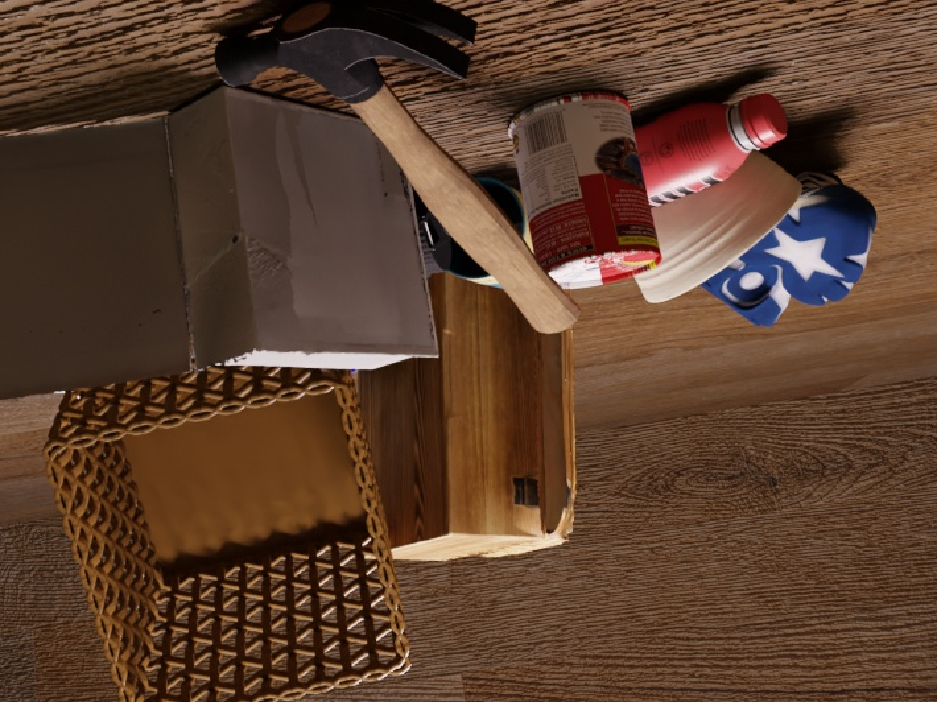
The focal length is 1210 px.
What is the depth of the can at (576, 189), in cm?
84.6
